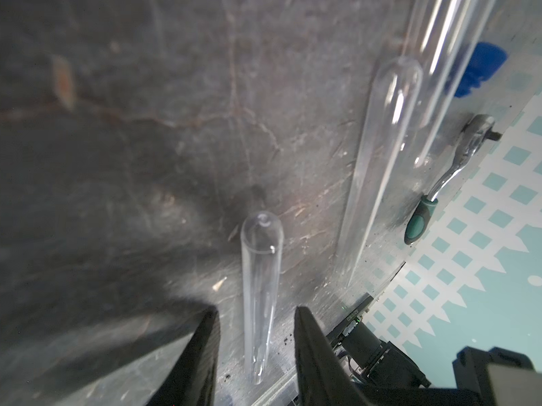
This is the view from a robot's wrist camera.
Between pixel <461, 188> and pixel <473, 119>, the one more in the foreground is pixel <473, 119>.
The camera's distance to pixel <412, 29> comes out to 7.6 centimeters.
Relative to the camera, pixel <72, 196> sits at a depth of 3.6 centimeters.
The estimated distance from pixel <473, 119> to pixel <337, 274> is 17.4 centimeters.
From the viewpoint of this photo, pixel <440, 300> is 65.1 centimeters away.
Pixel <337, 274> is at a depth of 20.4 centimeters.
